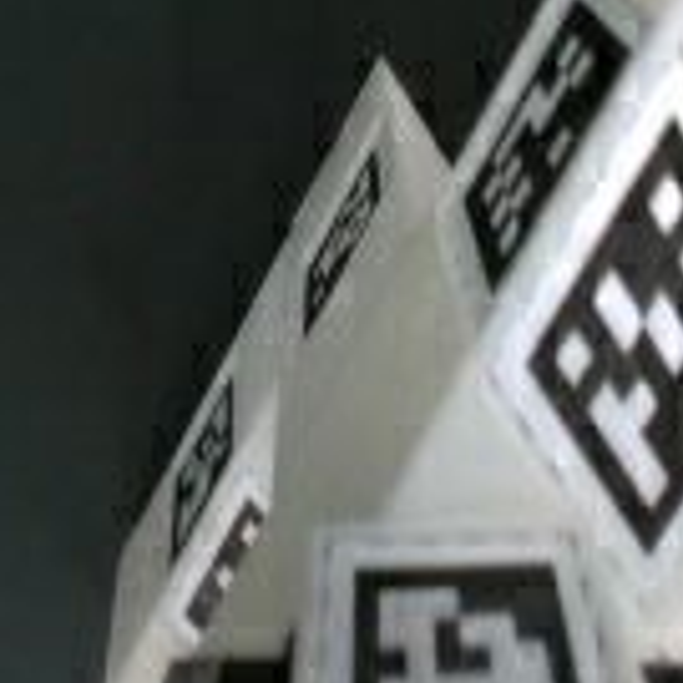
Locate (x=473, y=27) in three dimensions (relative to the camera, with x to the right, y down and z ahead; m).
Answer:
(0.028, -0.038, 0.169)

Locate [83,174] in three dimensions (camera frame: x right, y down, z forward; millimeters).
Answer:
(-55, -20, 175)

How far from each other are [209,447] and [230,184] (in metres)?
0.04

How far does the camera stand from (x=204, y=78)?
6.73 inches

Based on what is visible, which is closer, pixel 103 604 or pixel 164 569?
pixel 164 569

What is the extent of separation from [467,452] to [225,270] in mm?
110

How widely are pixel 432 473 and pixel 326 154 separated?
10.0 centimetres

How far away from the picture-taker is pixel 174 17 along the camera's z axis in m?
0.17

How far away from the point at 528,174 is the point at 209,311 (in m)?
0.11

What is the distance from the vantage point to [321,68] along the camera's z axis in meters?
0.17

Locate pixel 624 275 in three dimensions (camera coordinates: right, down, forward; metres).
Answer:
(0.030, -0.004, 0.083)

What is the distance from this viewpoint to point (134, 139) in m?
0.17

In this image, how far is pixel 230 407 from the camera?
0.495ft

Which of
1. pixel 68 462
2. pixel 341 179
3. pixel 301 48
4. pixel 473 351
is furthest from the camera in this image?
pixel 68 462

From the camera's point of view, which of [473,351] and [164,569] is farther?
[164,569]

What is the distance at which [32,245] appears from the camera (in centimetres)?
17.9

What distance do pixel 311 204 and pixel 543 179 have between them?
81mm

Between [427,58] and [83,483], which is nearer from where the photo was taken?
[427,58]

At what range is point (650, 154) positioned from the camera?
80 mm

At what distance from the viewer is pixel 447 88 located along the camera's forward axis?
172 mm

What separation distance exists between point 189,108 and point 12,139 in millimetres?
37

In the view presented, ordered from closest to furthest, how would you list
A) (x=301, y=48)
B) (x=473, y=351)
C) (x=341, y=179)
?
(x=473, y=351)
(x=341, y=179)
(x=301, y=48)

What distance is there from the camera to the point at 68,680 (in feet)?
0.67
